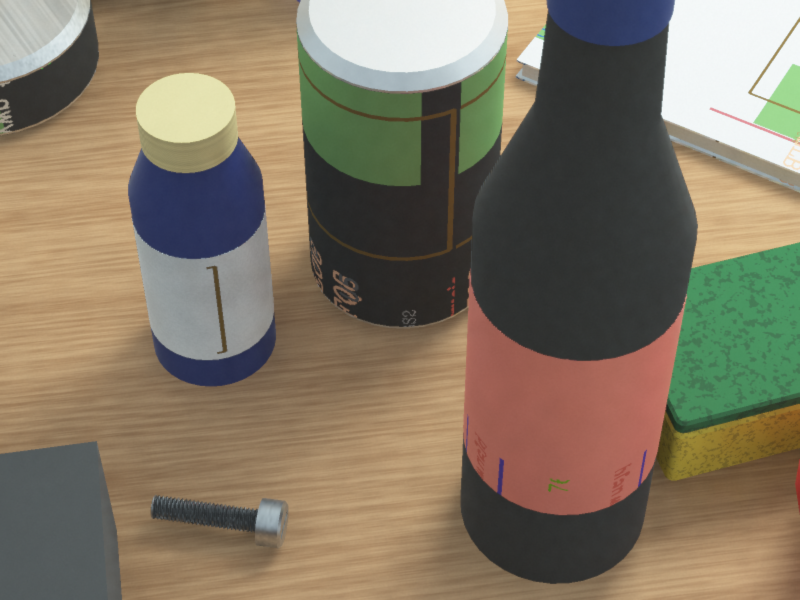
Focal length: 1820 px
- Tell me if the bolt at pixel (228, 517) is beyond 10 in from the camera. Return a boolean.
- True
- Depth reading at the point at (248, 361), in inches?
- 24.4 in
- From the camera, how far is the point at (187, 69), in inches?
- 28.4 in
